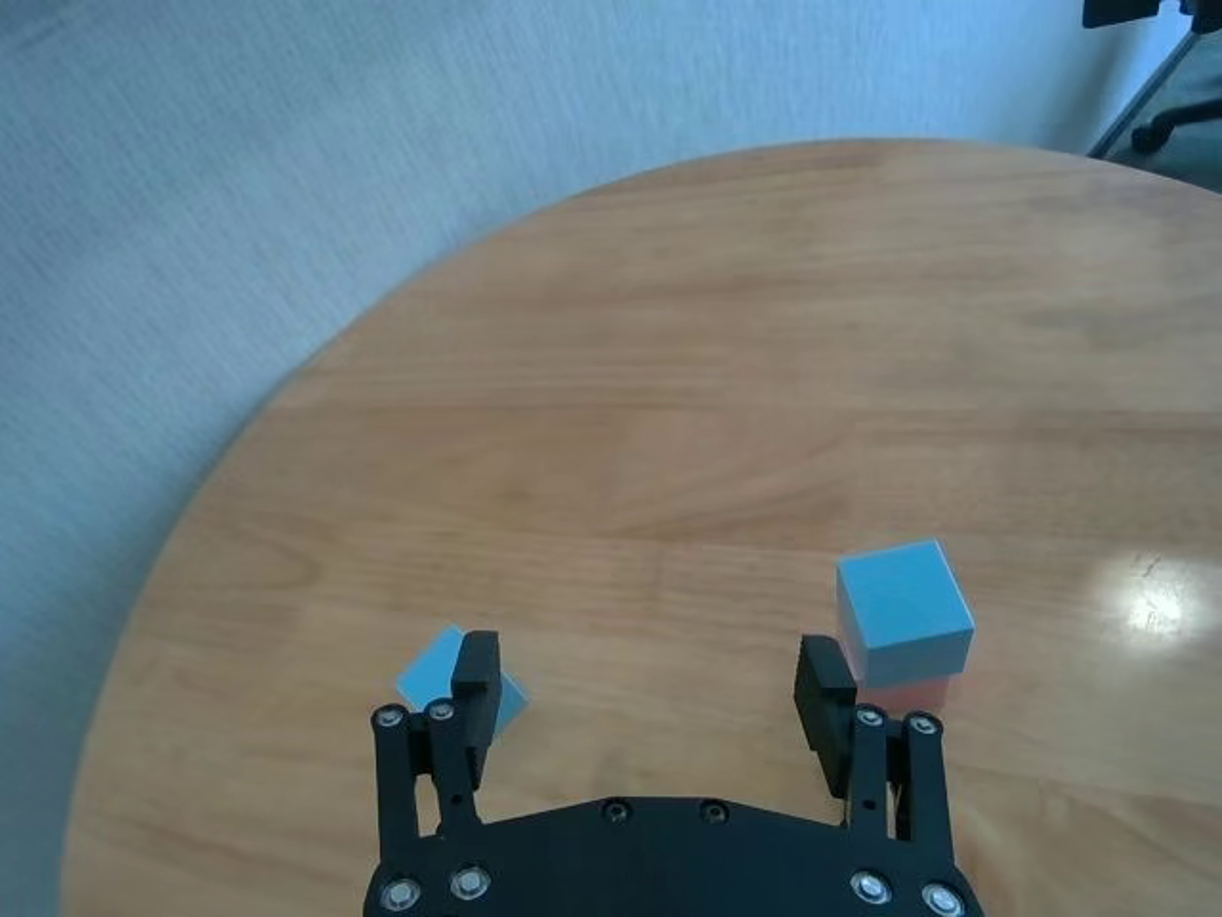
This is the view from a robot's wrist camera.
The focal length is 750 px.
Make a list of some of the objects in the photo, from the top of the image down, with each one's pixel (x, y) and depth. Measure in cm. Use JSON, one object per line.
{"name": "blue cube", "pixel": [905, 618], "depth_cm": 20.9}
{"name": "blue cube", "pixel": [426, 679], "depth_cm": 27.3}

